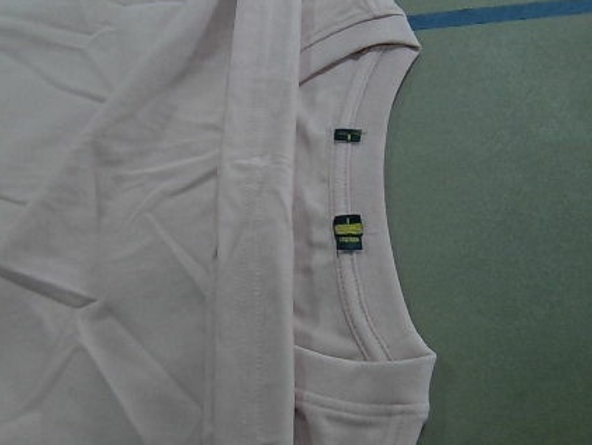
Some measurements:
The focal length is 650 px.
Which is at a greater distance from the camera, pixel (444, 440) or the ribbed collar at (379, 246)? The ribbed collar at (379, 246), I'd say.
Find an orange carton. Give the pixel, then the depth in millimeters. I don't see any orange carton in this image.
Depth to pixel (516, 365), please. About 246 mm.
